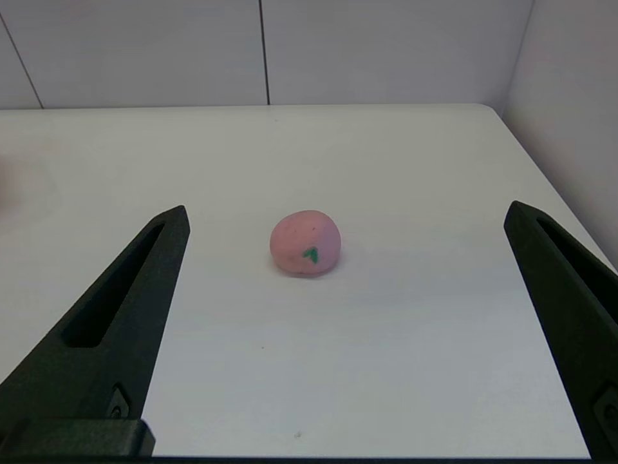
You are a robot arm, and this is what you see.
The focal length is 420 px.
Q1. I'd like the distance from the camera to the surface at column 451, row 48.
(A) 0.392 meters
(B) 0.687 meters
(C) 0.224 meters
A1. (B) 0.687 meters

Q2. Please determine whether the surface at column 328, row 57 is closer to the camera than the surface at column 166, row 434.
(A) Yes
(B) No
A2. (B) No

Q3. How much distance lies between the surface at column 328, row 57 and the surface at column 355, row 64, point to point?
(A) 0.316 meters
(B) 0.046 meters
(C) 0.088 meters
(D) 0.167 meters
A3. (B) 0.046 meters

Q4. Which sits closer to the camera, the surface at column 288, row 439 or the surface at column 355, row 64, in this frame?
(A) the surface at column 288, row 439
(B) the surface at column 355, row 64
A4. (A) the surface at column 288, row 439

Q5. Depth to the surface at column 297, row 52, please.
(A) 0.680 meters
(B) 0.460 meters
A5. (A) 0.680 meters

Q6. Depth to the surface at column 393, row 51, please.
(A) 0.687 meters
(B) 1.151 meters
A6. (A) 0.687 meters

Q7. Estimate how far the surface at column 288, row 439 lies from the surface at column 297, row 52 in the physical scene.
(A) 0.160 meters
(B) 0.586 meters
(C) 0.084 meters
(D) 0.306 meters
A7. (B) 0.586 meters

